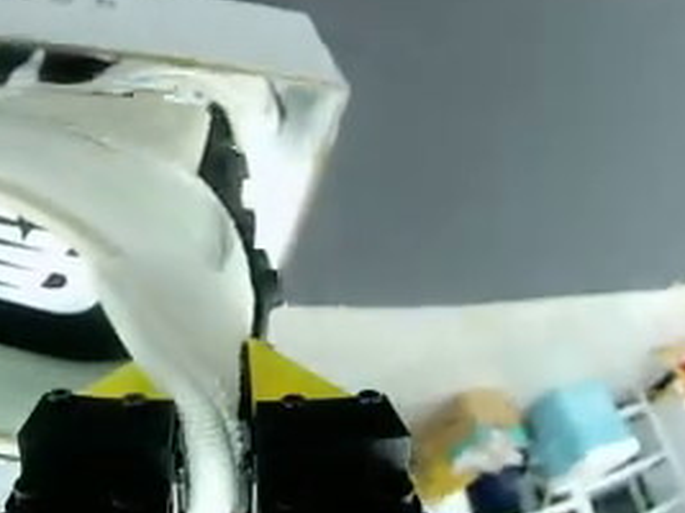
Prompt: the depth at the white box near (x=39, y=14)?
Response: I'd say 9.2 in.

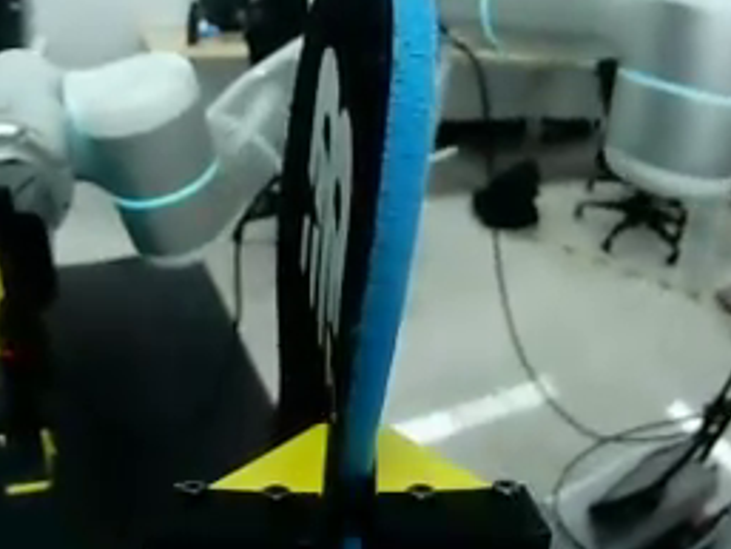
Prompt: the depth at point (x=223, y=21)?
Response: I'd say 107.0 in.

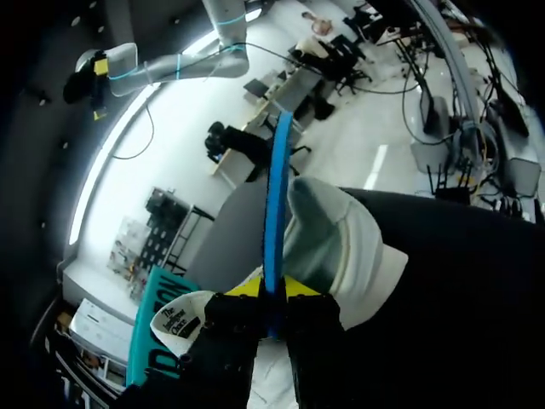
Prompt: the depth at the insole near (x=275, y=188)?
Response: I'd say 3.5 in.

